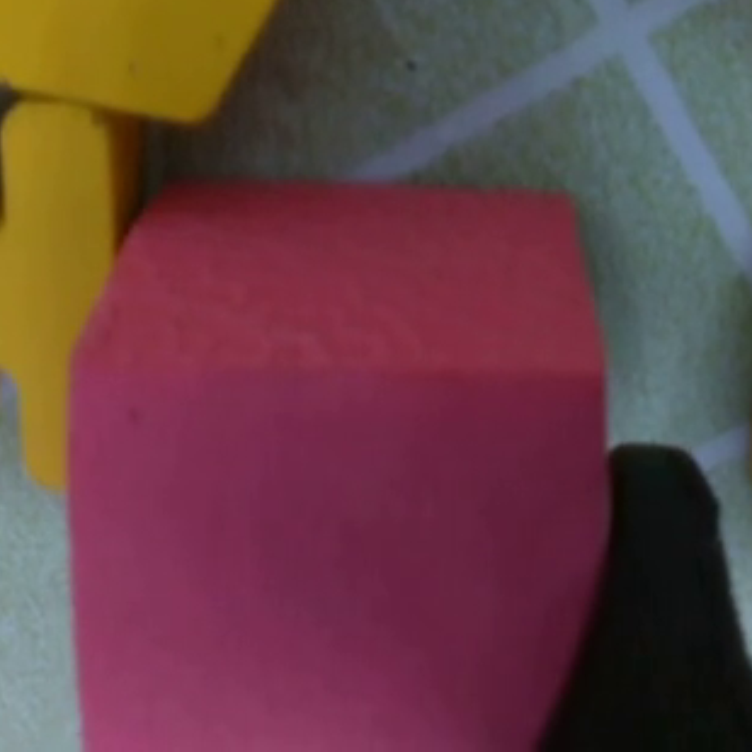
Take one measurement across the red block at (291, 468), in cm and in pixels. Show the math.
True size ≈ 3.3 cm
Edges: (69, 468), (607, 468)
Apparent size = 607 - 69 = 538 px
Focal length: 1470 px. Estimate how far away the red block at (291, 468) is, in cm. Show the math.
Distance = focal length * true size / apparent size = 1470 * 3.3 / 538 = 9.0 cm
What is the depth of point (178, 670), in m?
0.095
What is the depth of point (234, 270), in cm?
10.3
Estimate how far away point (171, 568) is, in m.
0.093
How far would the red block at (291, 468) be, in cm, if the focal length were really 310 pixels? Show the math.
Distance = focal length * true size / apparent size = 310 * 3.3 / 538 = 1.9 cm
